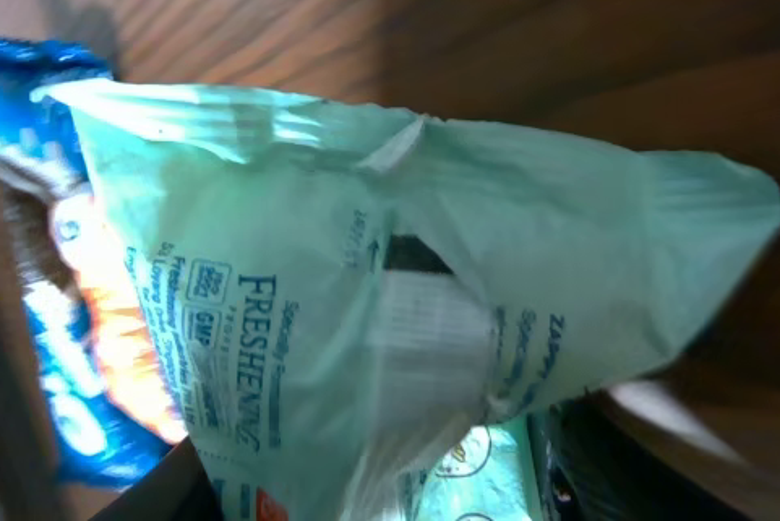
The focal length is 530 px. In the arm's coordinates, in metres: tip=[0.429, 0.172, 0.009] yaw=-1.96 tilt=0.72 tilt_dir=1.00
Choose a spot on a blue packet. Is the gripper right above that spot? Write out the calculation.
Blue packet: at (109, 448)
Going straight down, the gripper lands at: (449, 373)
Error right in the image ≈ -0.137 m
Error up in the image ≈ -0.081 m
Image right, in the arm's axes = (cos(yaw), sin(yaw)) = (cos(-1.96), sin(-1.96)) = (-0.379, -0.925)
Image up, in the arm's axes = (-sin(yaw), cos(yaw)) = (0.925, -0.379)
Move = error right × image right + error up × image up = -0.137 × (-0.379, -0.925) + (-0.081) × (0.925, -0.379) = (-0.023, 0.157) m
Target = tip + move = (0.429, 0.172) + (-0.023, 0.157) = (0.406, 0.329) m
Distance to move = √((-0.023)² + 0.157²) = 0.159 m
Lined up (within 0.02 m)? 0.159 ≥ 0.02, so no
